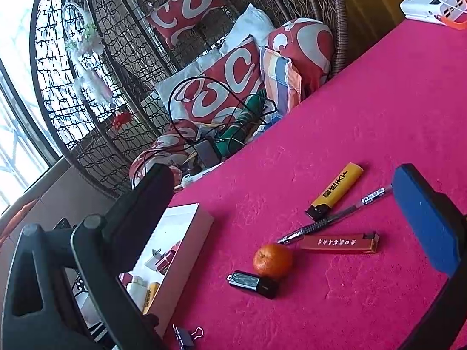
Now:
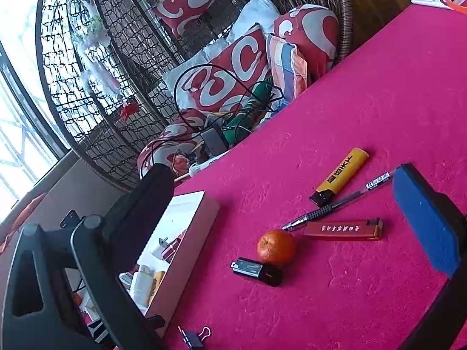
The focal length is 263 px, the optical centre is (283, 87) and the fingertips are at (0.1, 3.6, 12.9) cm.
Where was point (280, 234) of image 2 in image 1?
[277, 247]
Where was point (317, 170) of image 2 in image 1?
[313, 184]
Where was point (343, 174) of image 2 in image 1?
[338, 189]
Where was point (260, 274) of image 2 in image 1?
[257, 287]
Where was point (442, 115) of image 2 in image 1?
[436, 131]
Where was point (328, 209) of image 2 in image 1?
[323, 223]
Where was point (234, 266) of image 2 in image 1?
[230, 279]
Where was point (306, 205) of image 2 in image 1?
[302, 219]
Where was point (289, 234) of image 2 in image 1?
[285, 248]
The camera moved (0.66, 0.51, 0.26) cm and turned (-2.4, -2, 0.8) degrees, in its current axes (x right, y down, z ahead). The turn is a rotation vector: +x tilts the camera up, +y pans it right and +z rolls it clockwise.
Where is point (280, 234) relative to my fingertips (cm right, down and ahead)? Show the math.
Same point in image 1: (277, 247)
Lens distortion: too large to triangulate
Estimated depth: about 23.2 cm
Right of the camera: about -0.3 cm
Down from the camera: about 14.5 cm
Offset = (right, down, depth) - fingertips = (-0.3, 14.5, 23.2) - (0.1, 3.6, 12.9) = (-0.4, 10.9, 10.3) cm
Between the fingers? no
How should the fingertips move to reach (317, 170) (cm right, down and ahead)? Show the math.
Same point in image 1: (313, 184)
Lens distortion: small
Corrected for the turn = (313, 184) rotated by (2.4, 2, -0.8) degrees = (323, 172)
Parallax in x = 323 - 317 = 6 px, too small to triangulate
Estimated depth: about 31.8 cm
Right of the camera: about 4.3 cm
Down from the camera: about 10.4 cm
Offset = (right, down, depth) - fingertips = (4.3, 10.4, 31.8) - (0.1, 3.6, 12.9) = (4.2, 6.8, 18.9) cm
Between the fingers? no
